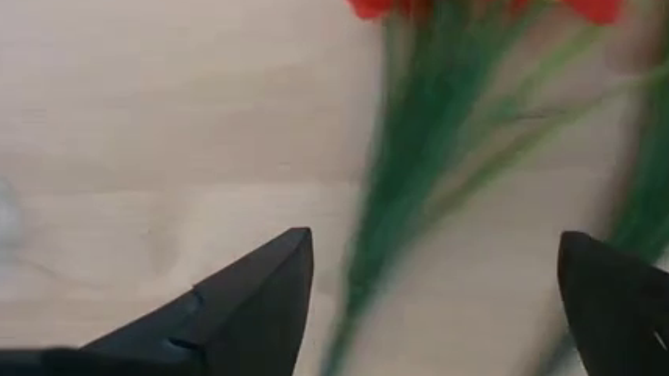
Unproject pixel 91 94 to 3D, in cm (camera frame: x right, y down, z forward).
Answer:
(-10.3, -4.0, 22.4)

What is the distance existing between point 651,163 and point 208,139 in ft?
0.567

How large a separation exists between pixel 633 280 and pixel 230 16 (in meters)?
0.179

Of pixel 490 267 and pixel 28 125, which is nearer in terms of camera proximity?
pixel 490 267

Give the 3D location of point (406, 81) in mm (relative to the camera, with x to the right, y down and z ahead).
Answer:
(28, -41, 191)

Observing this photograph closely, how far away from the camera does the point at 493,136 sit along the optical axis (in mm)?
187

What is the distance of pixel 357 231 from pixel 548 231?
0.075 meters

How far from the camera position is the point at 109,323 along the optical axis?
0.770 ft

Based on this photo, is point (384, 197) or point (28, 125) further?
point (28, 125)

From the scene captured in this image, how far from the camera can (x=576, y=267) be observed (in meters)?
0.092

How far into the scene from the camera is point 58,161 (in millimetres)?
231

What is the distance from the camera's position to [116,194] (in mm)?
227

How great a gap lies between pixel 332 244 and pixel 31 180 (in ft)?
0.449

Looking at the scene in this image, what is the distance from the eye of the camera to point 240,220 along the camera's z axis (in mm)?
215

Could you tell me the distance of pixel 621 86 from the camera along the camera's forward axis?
174mm

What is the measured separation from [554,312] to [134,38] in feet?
0.669

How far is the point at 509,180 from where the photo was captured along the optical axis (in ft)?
0.616

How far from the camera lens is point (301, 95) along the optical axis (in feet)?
0.666

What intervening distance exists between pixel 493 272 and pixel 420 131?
0.204 ft

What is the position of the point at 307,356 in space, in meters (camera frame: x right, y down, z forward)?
(-0.010, 0.070, 0.215)
